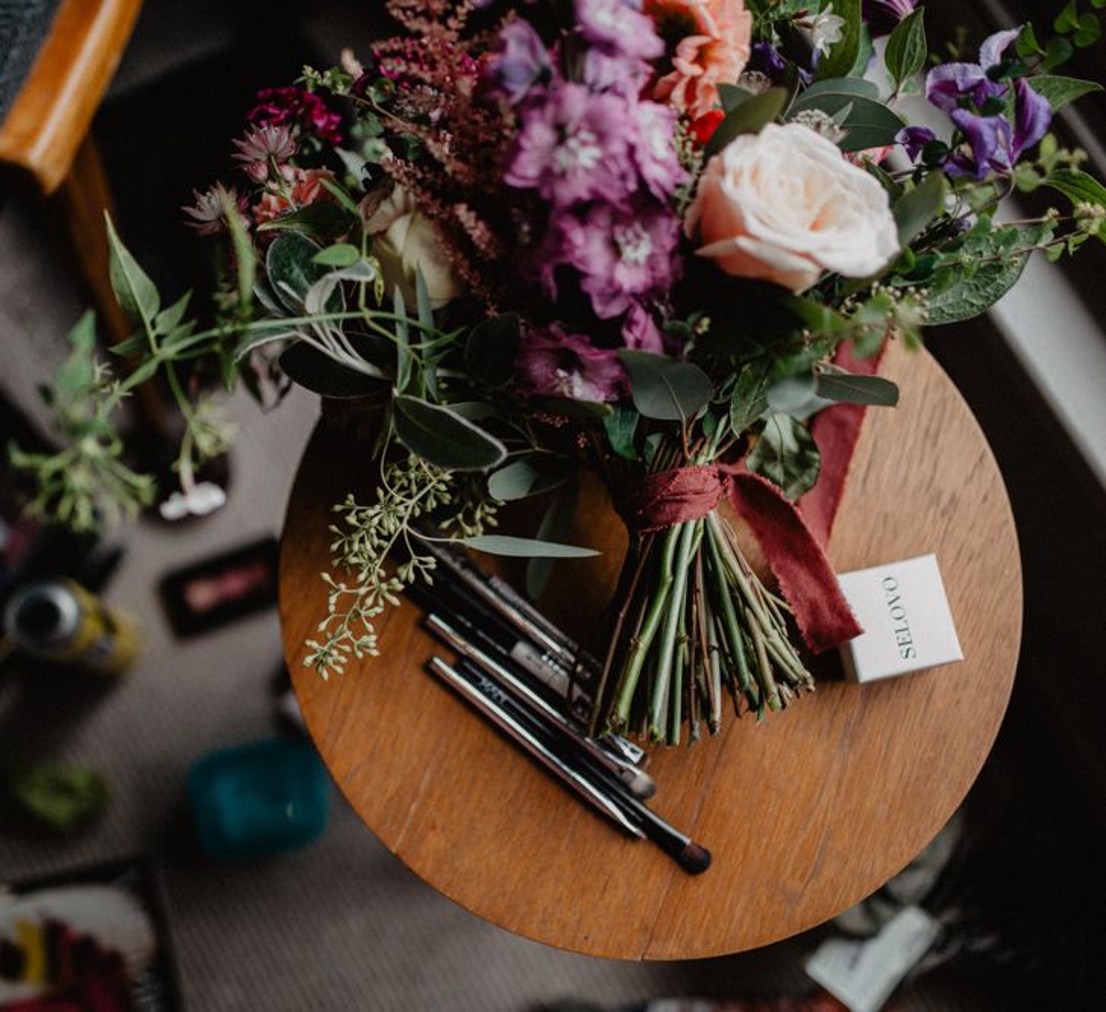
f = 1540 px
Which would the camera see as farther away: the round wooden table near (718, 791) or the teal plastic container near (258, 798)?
the teal plastic container

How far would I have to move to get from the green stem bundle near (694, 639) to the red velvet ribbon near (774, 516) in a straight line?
Roughly 0.082 m in a straight line.

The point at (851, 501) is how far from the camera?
Roughly 0.840 m from the viewpoint.

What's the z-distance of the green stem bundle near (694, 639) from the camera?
0.743 m or so.

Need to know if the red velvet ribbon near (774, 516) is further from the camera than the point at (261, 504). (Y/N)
N

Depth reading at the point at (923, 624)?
Its depth is about 0.806 m.

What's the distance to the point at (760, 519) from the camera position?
The point at (760, 519) sits about 0.783 m away.

